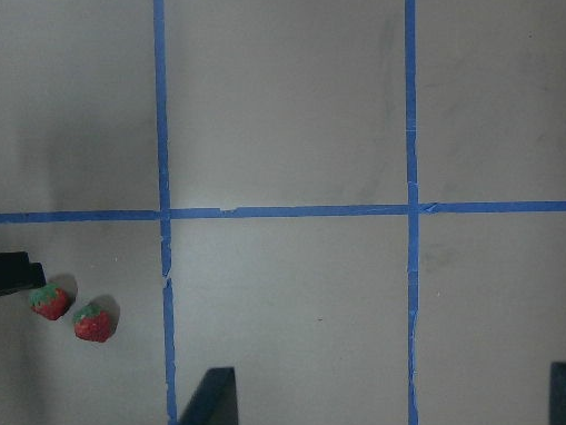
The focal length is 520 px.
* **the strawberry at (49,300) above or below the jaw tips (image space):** Above
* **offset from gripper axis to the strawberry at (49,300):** Left: 29.9 cm and down: 7.8 cm
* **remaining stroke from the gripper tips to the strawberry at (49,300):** 31.4 cm
